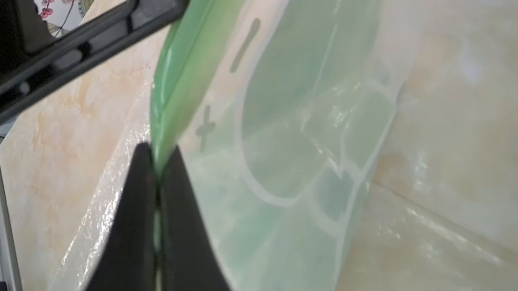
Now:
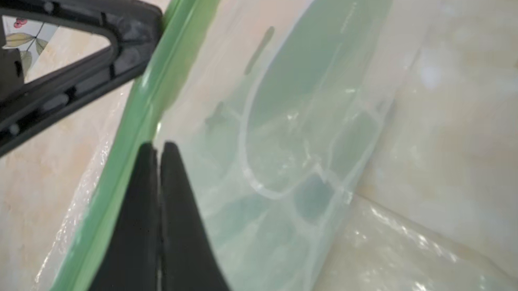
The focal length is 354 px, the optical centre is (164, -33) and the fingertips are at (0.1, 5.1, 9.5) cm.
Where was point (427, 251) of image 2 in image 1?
[468, 253]
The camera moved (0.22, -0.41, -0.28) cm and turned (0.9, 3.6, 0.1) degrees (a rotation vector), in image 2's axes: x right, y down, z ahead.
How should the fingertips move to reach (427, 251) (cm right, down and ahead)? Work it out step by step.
In image 1: (468, 253)
Lens distortion: small
Corrected for the turn = (468, 253) rotated by (-0.9, -3.6, -0.1) degrees = (435, 247)
Disparity in x = 435 − 427 = 8 px, too small to triangulate
Depth ≈ 20.0 cm
Right of the camera ≈ 14.9 cm
Down from the camera ≈ 15.0 cm
Offset = (right, down, depth) − fingertips = (14.9, 15.0, 20.0) − (0.1, 5.1, 9.5) = (14.8, 9.9, 10.5) cm
Between the fingers? no
